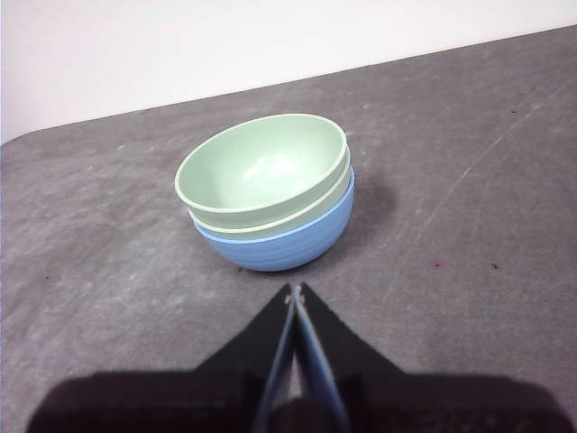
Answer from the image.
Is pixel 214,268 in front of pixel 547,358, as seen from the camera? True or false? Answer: False.
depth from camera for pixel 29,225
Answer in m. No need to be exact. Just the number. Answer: 0.53
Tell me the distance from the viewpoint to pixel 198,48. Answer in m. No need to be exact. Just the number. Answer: 0.76
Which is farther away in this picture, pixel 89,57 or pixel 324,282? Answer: pixel 89,57
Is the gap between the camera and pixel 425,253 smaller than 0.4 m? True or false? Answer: True.
